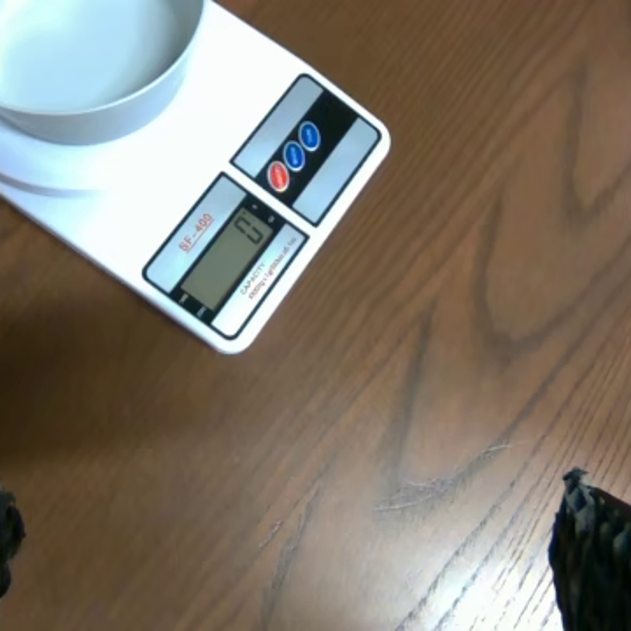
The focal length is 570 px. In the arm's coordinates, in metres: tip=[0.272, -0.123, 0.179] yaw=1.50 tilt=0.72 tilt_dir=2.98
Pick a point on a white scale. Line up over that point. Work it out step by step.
White scale: pixel (202, 204)
Spot straight below the gripper: (253, 485)
Error right in the image ≈ -0.030 m
Error up in the image ≈ 0.133 m
Image right, in the arm's axes = (cos(yaw), sin(yaw)) = (cos(1.50), sin(1.50)) = (0.071, 0.997)
Image up, in the arm's axes = (-sin(yaw), cos(yaw)) = (-0.997, 0.071)
Move = error right × image right + error up × image up = -0.030 × (0.071, 0.997) + 0.133 × (-0.997, 0.071) = (-0.135, -0.020) m
Target = tip + move = (0.272, -0.123) + (-0.135, -0.020) = (0.137, -0.143) m
Distance to move = √((-0.135)² + (-0.020)²) = 0.136 m
Lined up to begin with (within 0.02 m)? 0.136 ≥ 0.02, so no
